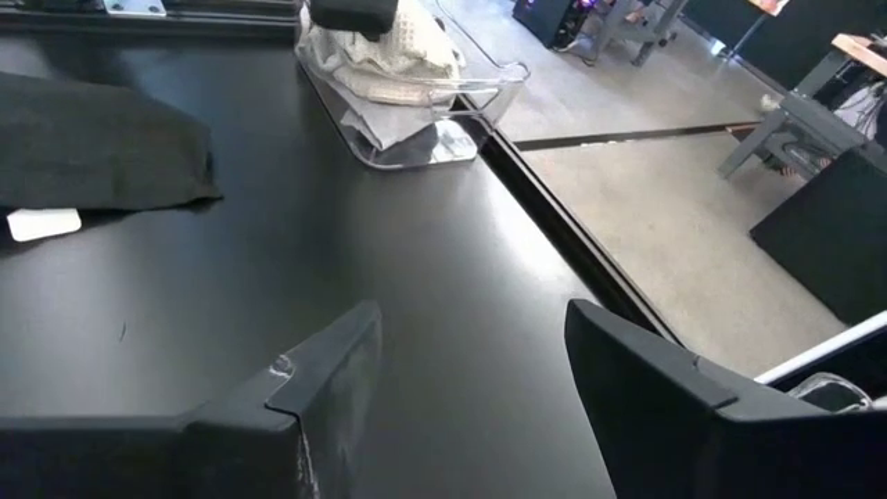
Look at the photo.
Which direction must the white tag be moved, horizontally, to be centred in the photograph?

right

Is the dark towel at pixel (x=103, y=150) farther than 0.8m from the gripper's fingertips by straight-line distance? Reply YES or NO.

NO

